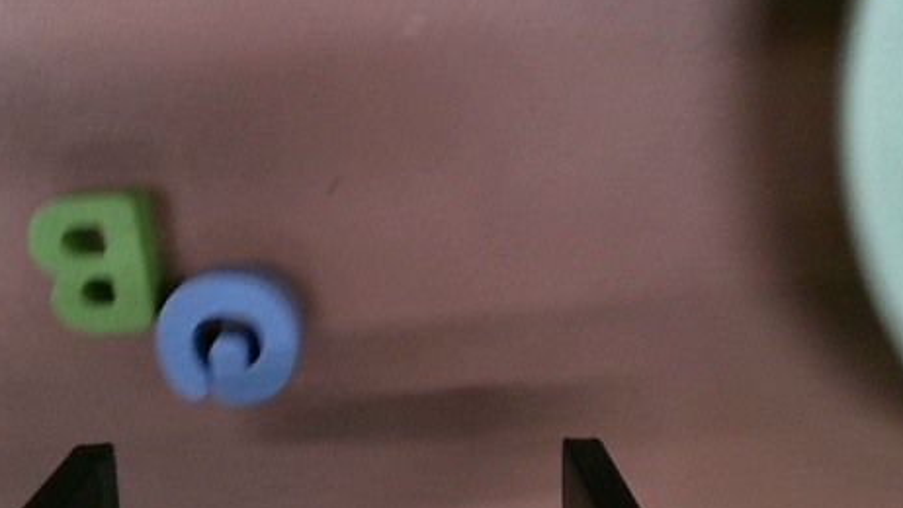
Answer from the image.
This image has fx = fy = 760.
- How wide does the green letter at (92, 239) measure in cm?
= 2.5
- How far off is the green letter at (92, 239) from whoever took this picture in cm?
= 16.7
